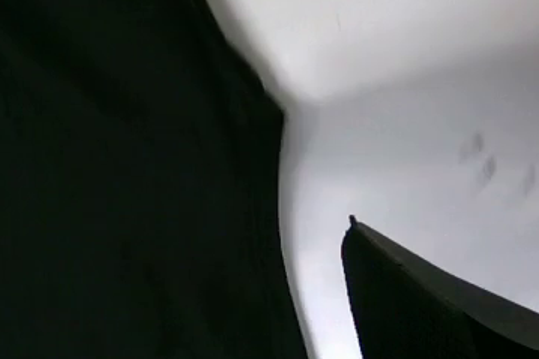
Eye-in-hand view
Aligning the TCP with the black cloth at <9, 57> requires a shift to the left.
Counting only the direction the gripper points, the black cloth at <9, 57> is ahead of the jaw tips by 14 centimeters.
